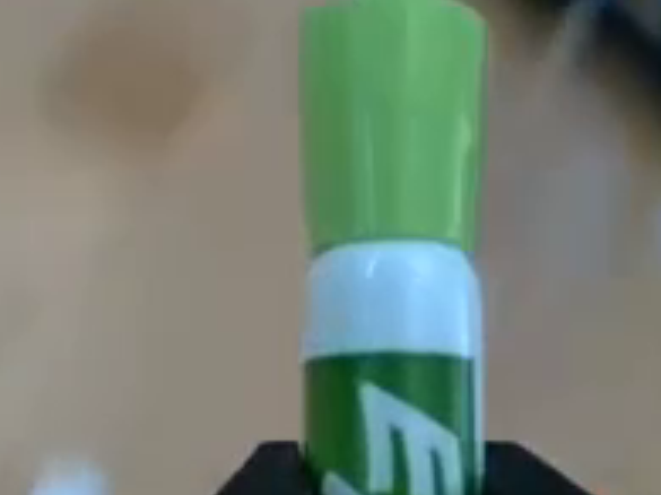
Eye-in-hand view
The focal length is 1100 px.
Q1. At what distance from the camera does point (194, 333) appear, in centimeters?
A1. Roughly 33.7 centimeters.

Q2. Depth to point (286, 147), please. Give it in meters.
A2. 0.416 meters from the camera.

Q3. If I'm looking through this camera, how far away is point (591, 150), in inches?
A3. Roughly 22.1 inches from the viewpoint.

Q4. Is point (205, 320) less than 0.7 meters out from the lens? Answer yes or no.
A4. yes

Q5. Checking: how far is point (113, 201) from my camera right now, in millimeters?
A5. Point (113, 201) sits about 346 millimeters away.

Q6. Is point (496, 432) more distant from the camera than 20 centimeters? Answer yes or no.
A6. yes

